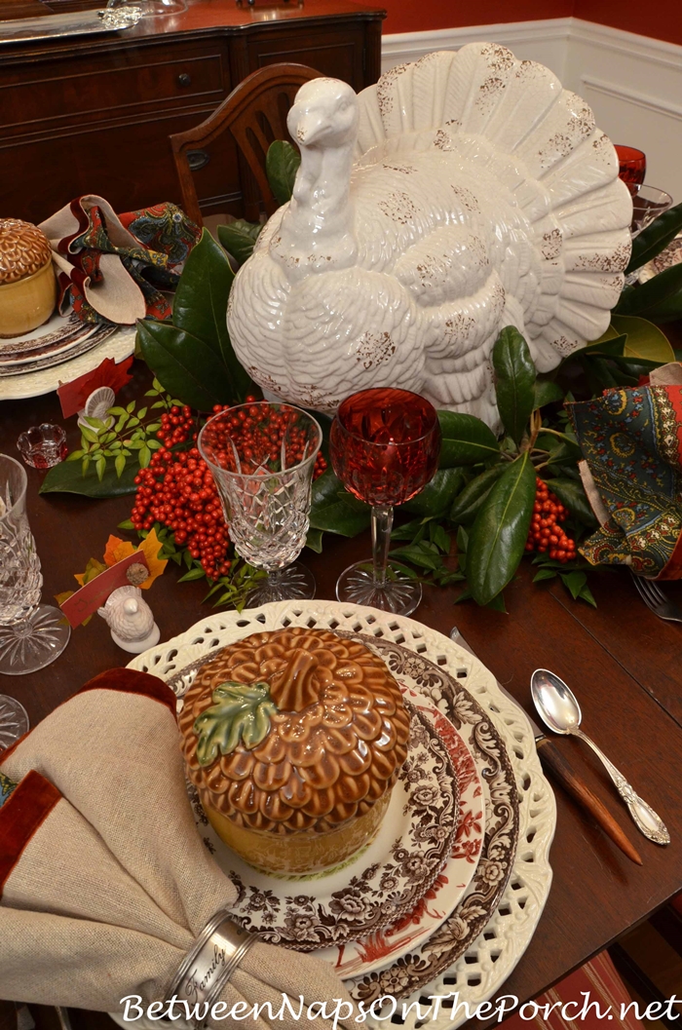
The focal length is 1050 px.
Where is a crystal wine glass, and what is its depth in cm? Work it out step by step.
Location: (383, 480)
Edges: (379, 606), (385, 387)
Span in the image = √((385 − 379)² + (606 − 387)²) = 219 px
Actual span ≈ 15.7 cm
Distance = focal length × actual span / span in the image = 1050 × 15.7 / 219 = 75.3 cm
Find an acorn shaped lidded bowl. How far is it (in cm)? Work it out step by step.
Location: (293, 745)
Edges: (293, 871), (296, 627)
Span in the image = √((296 − 293)² + (871 − 627)²) = 244 px
Actual span ≈ 12.7 cm
Distance = focal length × actual span / span in the image = 1050 × 12.7 / 244 = 54.7 cm
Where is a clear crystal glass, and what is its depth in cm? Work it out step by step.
Location: (266, 489)
Edges: (253, 404), (283, 598)
Span in the image = √((283 − 253)² + (598 − 404)²) = 196 px
Actual span ≈ 14.4 cm
Distance = focal length × actual span / span in the image = 1050 × 14.4 / 196 = 77.1 cm
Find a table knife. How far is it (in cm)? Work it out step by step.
Location: (566, 774)
Edges: (452, 631), (640, 864)
Span in the image = √((640 − 452)² + (864 − 631)²) = 299 px
Actual span ≈ 18.9 cm
Distance = focal length × actual span / span in the image = 1050 × 18.9 / 299 = 66.4 cm
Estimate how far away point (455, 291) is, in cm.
83.0
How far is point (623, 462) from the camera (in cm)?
80.7
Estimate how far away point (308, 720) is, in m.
0.54
